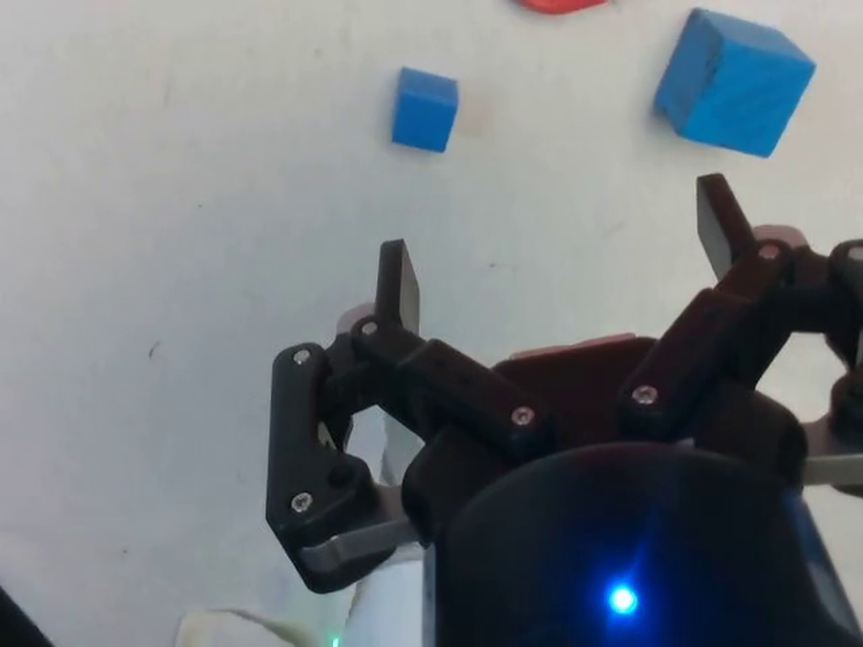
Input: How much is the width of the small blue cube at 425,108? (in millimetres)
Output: about 31 mm
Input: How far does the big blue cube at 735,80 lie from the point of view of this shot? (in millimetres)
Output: about 383 mm
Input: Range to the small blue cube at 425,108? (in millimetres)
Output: about 407 mm
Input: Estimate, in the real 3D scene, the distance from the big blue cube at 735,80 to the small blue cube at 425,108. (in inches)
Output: about 5.8 in
